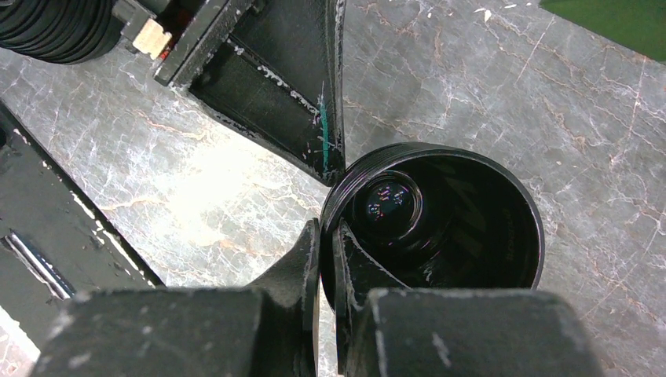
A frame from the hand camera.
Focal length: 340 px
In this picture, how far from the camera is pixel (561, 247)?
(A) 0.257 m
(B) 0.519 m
A
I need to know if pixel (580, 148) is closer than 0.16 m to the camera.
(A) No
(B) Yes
A
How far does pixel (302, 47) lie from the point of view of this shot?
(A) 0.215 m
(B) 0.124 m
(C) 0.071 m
B
